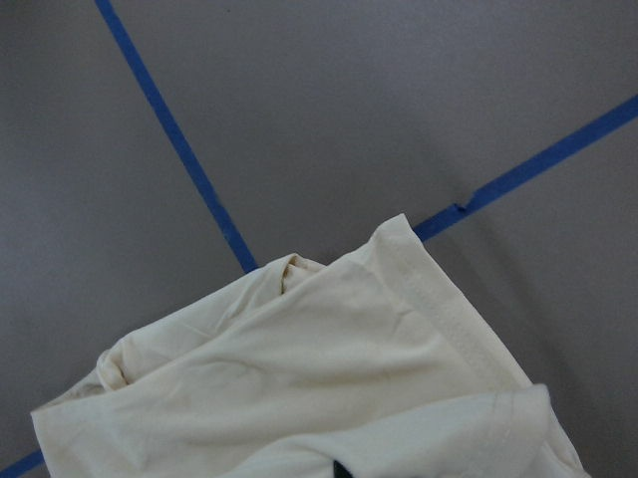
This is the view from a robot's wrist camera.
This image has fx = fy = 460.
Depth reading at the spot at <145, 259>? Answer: 12.2 inches
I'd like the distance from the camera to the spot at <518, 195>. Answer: 9.9 inches
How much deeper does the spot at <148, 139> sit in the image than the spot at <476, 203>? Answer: 2.2 inches
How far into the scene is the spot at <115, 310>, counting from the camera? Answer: 12.4 inches
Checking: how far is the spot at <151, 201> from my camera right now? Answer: 12.2 inches
